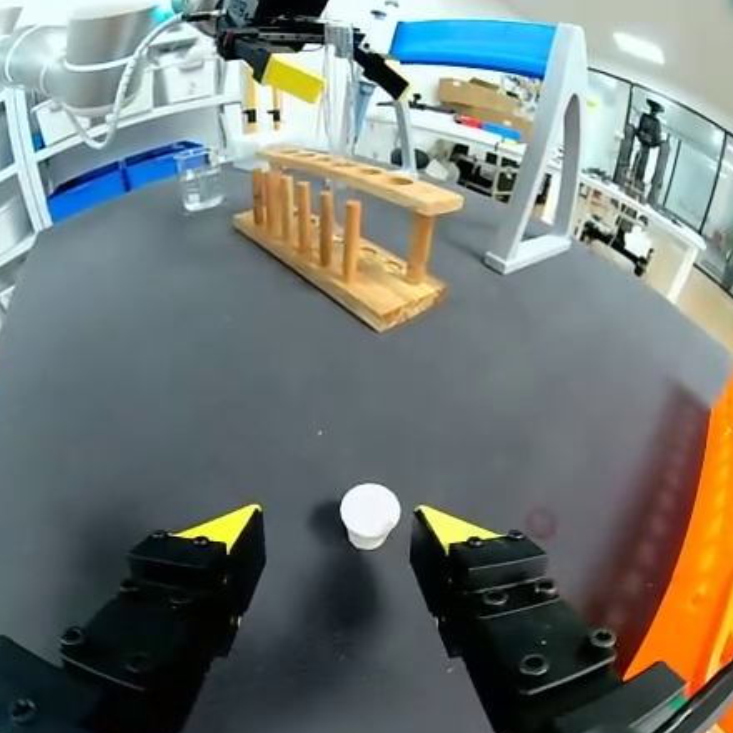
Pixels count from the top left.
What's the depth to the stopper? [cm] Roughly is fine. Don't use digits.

Twelve centimetres.

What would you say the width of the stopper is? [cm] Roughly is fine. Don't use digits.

Two centimetres.

